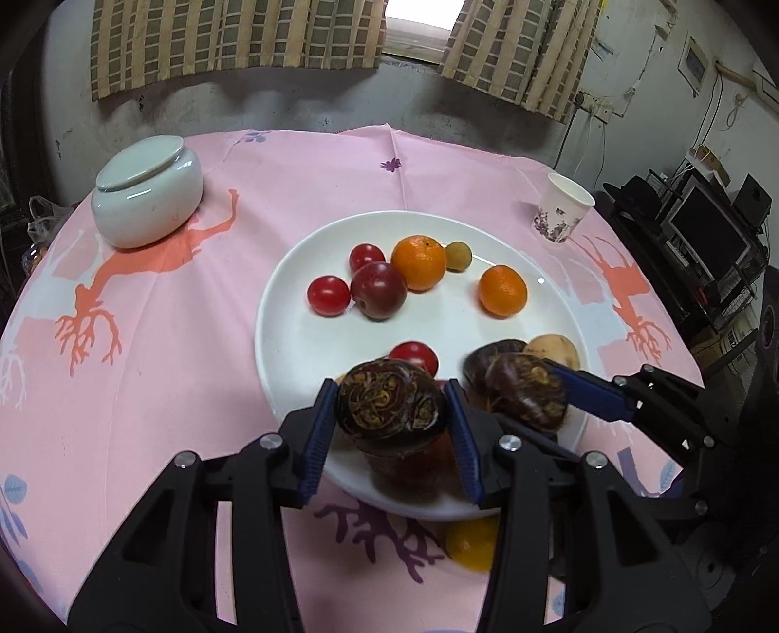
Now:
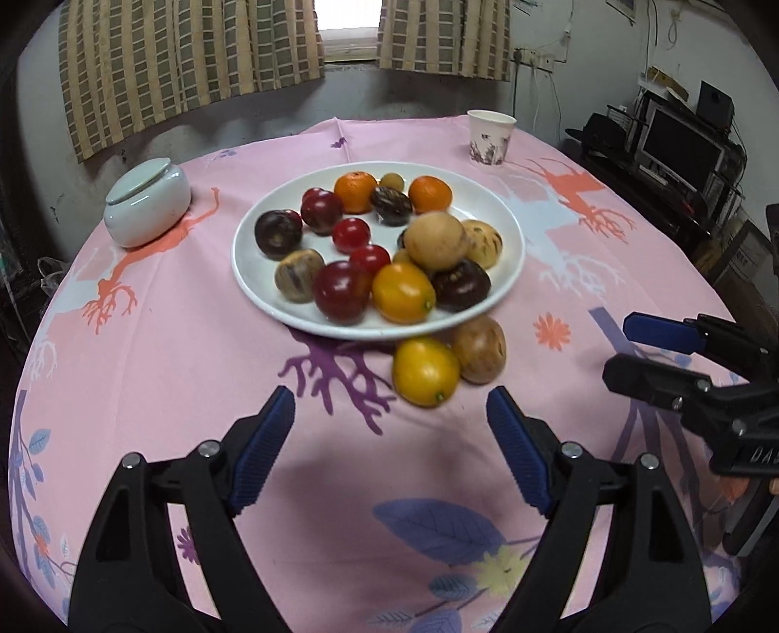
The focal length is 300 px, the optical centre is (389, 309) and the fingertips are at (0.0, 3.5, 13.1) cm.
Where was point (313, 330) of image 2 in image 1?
[370, 502]
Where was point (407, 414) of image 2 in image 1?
[450, 568]
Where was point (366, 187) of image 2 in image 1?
[437, 266]
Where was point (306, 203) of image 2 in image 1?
[360, 277]
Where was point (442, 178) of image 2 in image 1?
[518, 270]
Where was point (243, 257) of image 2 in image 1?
[271, 338]
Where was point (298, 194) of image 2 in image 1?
[344, 244]
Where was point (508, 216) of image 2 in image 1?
[574, 332]
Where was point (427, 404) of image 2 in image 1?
[476, 566]
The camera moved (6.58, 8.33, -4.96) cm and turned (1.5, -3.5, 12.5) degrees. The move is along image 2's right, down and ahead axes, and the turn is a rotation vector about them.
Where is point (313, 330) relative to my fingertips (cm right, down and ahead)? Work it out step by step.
Match in image 1: (370, 502)
Lens distortion: too large to triangulate
Estimated depth ≈ 16.8 cm
Right of the camera = (x − centre x) × depth ÷ focal length = (313 − 389) × 16.8 ÷ 300 = -4.3 cm
Down from the camera = (y − centre y) × depth ÷ focal length = (330 − 309) × 16.8 ÷ 300 = 1.2 cm
Offset = (right, down, depth) − fingertips = (-4.3, 1.2, 16.8) − (0.0, 3.5, 13.1) = (-4.3, -2.3, 3.7) cm
Between the fingers? no
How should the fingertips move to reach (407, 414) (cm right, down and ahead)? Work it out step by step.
Match in image 1: (450, 568)
Lens distortion: too large to triangulate
Estimated depth ≈ 16.8 cm
Right of the camera ≈ 1.1 cm
Down from the camera ≈ 6.2 cm
Offset = (right, down, depth) − fingertips = (1.1, 6.2, 16.8) − (0.0, 3.5, 13.1) = (1.1, 2.7, 3.7) cm
Between the fingers? no
